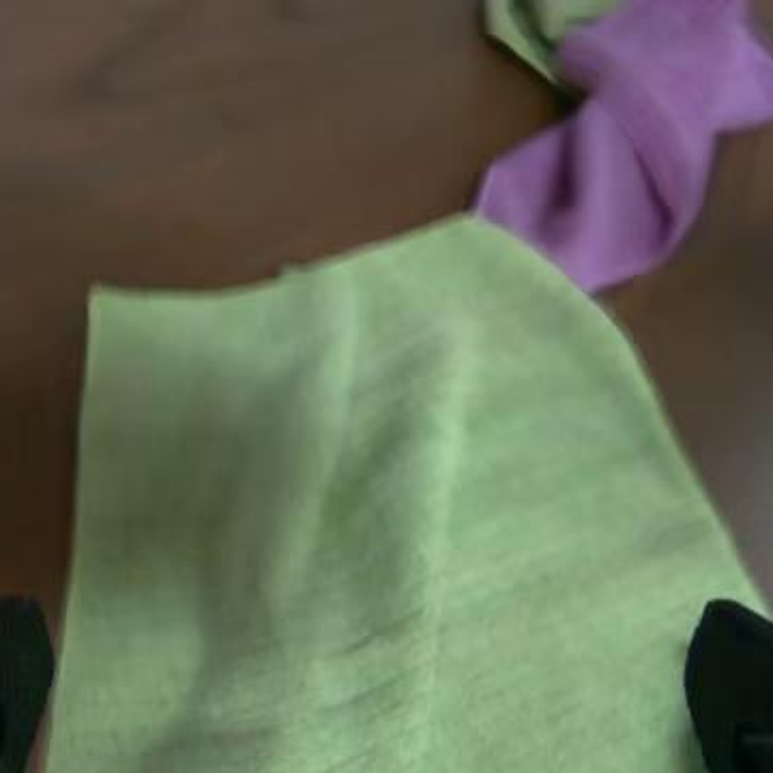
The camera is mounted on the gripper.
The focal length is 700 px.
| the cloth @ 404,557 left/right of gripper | right |
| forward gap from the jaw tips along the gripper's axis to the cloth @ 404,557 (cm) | 13.8 |
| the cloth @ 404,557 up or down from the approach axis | down |
